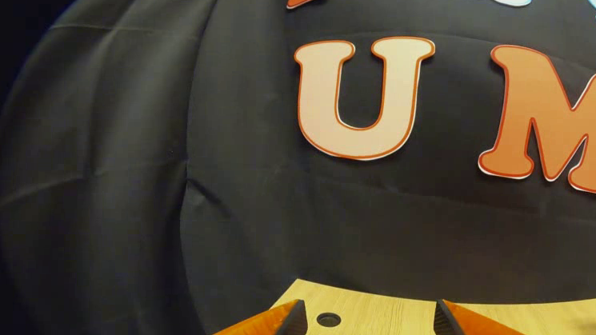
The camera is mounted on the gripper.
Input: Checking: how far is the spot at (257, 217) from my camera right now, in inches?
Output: 26.2 inches
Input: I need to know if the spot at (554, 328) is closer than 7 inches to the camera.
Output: no
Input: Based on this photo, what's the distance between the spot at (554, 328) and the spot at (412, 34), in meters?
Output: 0.859 meters
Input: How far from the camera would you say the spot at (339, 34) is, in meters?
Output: 0.558 meters
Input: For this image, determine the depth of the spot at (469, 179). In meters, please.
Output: 0.435 meters
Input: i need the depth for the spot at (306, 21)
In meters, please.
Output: 0.611 meters
